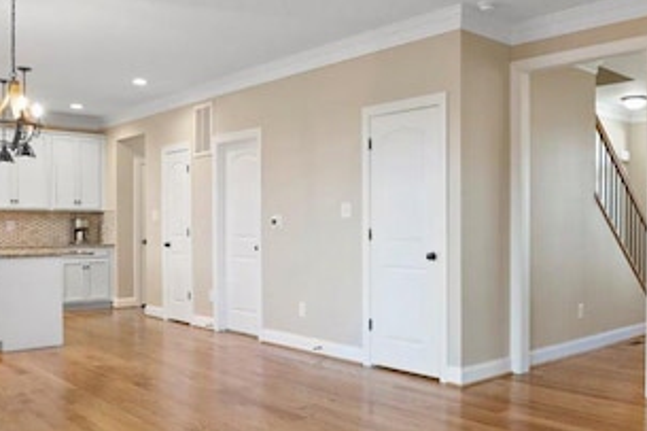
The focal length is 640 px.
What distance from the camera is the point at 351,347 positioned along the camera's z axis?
17.9ft

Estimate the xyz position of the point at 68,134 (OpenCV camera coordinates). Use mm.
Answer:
(-3441, -1097, 9659)

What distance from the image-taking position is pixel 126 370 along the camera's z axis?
5.38m

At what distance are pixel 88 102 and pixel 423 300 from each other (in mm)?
5838

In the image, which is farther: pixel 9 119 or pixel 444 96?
pixel 9 119

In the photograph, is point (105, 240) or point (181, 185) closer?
point (181, 185)

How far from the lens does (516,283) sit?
4803 mm

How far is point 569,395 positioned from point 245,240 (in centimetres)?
392

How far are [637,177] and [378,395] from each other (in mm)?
5605

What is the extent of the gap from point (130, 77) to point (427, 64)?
3708mm

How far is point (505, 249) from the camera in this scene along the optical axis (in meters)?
4.85

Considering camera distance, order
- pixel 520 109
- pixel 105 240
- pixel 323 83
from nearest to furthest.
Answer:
pixel 520 109 → pixel 323 83 → pixel 105 240

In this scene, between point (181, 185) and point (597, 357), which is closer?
point (597, 357)

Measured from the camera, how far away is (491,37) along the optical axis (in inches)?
189

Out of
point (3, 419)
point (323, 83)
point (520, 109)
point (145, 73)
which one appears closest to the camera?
point (3, 419)

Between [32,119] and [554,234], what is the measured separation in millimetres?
4308

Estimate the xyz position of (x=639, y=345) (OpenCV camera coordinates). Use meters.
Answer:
(3.03, 1.24, 5.67)

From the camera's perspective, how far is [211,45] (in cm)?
590

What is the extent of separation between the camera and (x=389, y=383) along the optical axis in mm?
4669

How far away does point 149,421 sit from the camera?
12.9ft

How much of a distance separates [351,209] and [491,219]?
127 cm

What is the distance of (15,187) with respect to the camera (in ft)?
30.4

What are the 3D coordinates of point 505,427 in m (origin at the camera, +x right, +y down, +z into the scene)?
(1.06, 1.23, 3.52)
